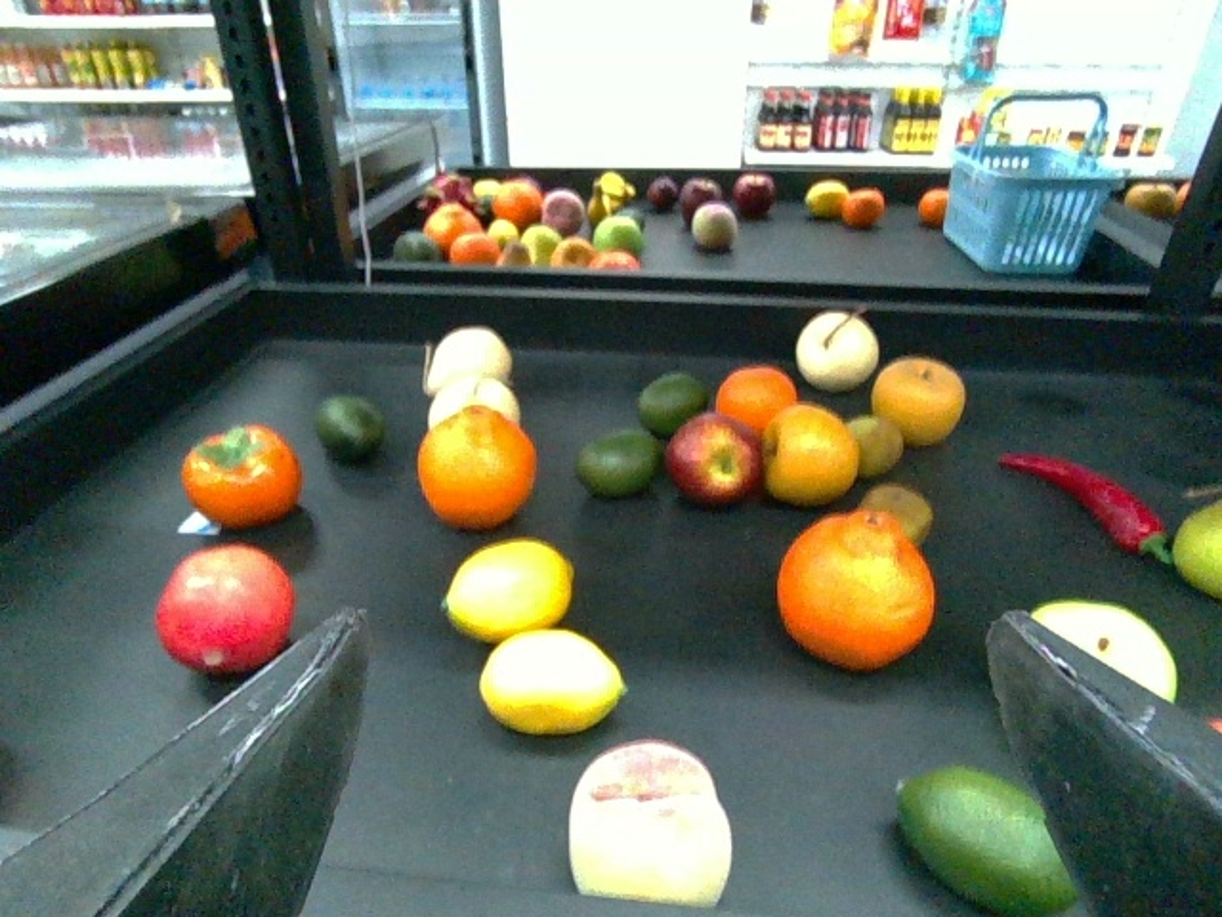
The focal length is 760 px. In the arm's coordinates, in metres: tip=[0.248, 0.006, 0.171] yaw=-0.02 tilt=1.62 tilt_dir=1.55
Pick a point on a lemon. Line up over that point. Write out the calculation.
Lemon: at (550, 681)
Where the gripper would land: below the image
Error right in the image ≈ -0.052 m
Error up in the image ≈ 0.261 m
Image right, in the arm's axes = (cos(yaw), sin(yaw)) = (cos(-0.02), sin(-0.02)) = (1.000, -0.020)
Image up, in the arm's axes = (-sin(yaw), cos(yaw)) = (0.020, 1.000)
Move = error right × image right + error up × image up = -0.052 × (1.000, -0.020) + 0.261 × (0.020, 1.000) = (-0.047, 0.262) m
New position = tip + move = (0.248, 0.006) + (-0.047, 0.262) = (0.201, 0.268) m
Length of the move = √((-0.047)² + 0.262²) = 0.266 m
Already lined up (within 0.02 m)? 0.266 ≥ 0.02, so no
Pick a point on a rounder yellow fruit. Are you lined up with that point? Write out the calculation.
Rounder yellow fruit: at (506, 589)
Where the gripper would land: below the image
Error right in the image ≈ -0.088 m
Error up in the image ≈ 0.339 m
Image right, in the arm's axes = (cos(yaw), sin(yaw)) = (cos(-0.02), sin(-0.02)) = (1.000, -0.020)
Image up, in the arm's axes = (-sin(yaw), cos(yaw)) = (0.020, 1.000)
Move = error right × image right + error up × image up = -0.088 × (1.000, -0.020) + 0.339 × (0.020, 1.000) = (-0.081, 0.341) m
New position = tip + move = (0.248, 0.006) + (-0.081, 0.341) = (0.167, 0.347) m
Length of the move = √((-0.081)² + 0.341²) = 0.350 m
Lined up (within 0.02 m)? 0.350 ≥ 0.02, so no
